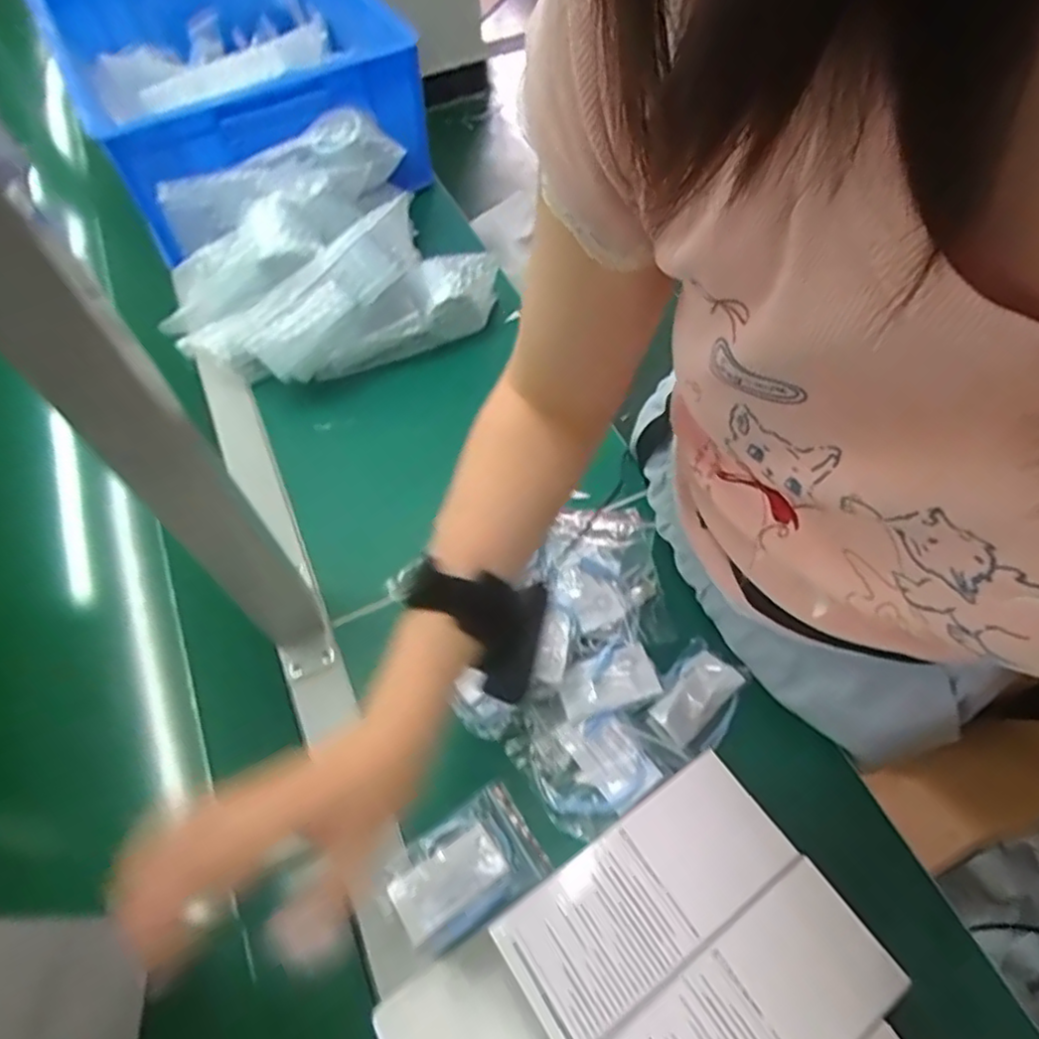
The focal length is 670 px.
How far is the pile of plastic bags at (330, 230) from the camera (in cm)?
67.2
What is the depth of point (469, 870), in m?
0.421
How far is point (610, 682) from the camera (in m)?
0.474
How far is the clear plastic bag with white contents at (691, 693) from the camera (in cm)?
47.7
